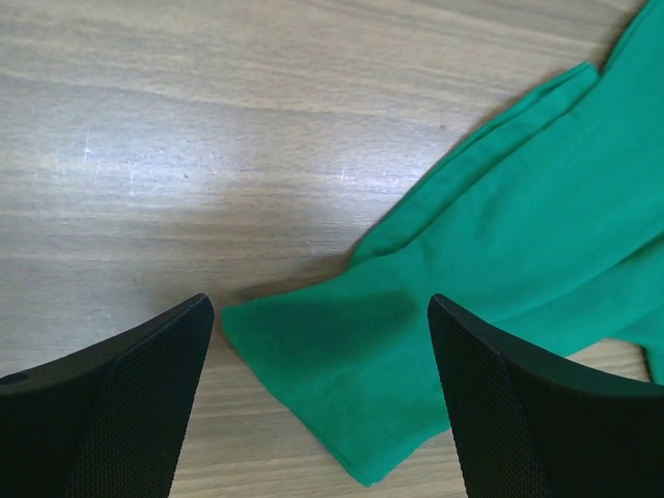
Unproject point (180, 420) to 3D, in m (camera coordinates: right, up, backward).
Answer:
(-0.046, -0.049, -0.119)

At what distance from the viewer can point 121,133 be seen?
15.7cm

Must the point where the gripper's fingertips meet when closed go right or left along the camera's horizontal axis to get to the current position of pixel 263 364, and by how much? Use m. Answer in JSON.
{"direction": "left", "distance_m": 0.024}

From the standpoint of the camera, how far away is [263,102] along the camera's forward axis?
0.169 m

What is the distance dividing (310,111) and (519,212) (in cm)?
10.8

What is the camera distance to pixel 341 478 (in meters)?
0.197

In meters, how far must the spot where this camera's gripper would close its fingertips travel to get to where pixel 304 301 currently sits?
0.020

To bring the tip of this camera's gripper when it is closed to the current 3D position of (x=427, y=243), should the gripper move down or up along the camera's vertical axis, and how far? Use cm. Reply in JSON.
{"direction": "up", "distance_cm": 2.3}

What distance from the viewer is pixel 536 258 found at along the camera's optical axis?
0.198 meters

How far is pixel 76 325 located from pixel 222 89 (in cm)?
11.1

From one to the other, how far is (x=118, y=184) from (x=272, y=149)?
62mm

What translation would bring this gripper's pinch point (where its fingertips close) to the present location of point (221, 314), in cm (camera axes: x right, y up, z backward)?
(-4.0, -0.6, -1.6)

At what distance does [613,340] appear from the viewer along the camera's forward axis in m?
0.231

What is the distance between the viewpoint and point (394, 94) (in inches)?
7.19

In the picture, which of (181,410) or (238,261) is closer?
(181,410)

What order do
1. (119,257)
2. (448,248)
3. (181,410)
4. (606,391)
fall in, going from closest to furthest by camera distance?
1. (606,391)
2. (181,410)
3. (119,257)
4. (448,248)

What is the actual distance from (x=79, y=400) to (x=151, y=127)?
11.8cm

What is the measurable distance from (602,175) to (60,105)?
0.251 meters

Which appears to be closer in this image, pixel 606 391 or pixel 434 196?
pixel 606 391

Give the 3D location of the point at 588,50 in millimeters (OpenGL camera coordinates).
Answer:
(130, 104, -206)

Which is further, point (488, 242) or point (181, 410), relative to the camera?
point (488, 242)

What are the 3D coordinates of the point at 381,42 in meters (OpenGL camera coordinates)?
(0.021, 0.094, -0.178)

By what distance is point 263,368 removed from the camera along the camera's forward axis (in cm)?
17.3

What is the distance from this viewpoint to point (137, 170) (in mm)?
160

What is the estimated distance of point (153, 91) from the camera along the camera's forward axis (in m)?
0.158

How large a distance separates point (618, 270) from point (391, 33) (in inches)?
6.57

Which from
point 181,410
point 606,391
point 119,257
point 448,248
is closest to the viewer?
point 606,391
